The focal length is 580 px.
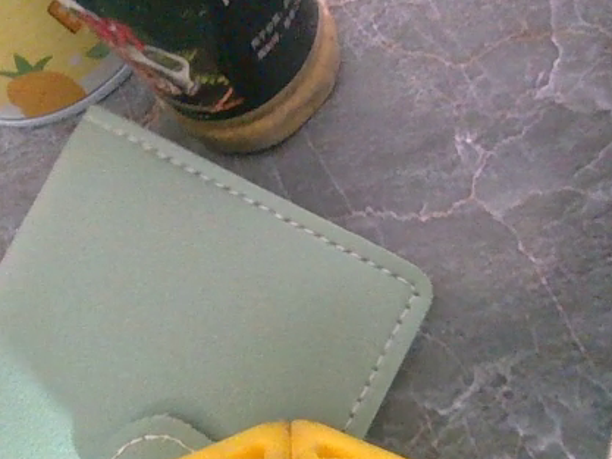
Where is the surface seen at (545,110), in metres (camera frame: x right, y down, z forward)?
(0.044, -0.022, 0.107)

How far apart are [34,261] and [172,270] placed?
0.093 ft

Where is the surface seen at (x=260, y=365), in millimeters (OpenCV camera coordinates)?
(-8, 23, 96)

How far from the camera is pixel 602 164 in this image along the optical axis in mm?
102

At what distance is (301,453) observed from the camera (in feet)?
0.26

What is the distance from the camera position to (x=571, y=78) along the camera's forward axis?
10.7 centimetres

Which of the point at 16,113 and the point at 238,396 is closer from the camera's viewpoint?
the point at 238,396

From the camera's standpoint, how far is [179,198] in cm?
10.4

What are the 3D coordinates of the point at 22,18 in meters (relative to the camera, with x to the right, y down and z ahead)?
(-0.053, -0.039, 0.105)

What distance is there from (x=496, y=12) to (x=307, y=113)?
0.04m

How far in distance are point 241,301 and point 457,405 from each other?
4.2cm

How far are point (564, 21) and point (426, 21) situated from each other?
0.03 metres

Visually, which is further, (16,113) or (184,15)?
(16,113)

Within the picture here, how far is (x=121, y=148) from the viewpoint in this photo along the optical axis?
109mm

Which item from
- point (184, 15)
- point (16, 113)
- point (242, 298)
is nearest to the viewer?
point (184, 15)

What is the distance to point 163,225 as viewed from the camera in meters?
0.10

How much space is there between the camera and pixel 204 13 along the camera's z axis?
77mm

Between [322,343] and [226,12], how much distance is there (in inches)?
2.12

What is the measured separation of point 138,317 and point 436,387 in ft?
0.18

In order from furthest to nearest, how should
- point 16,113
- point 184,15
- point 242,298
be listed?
point 16,113 > point 242,298 > point 184,15

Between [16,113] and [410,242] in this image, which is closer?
[410,242]

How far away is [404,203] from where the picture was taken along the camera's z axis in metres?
0.11

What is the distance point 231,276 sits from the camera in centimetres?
10.0
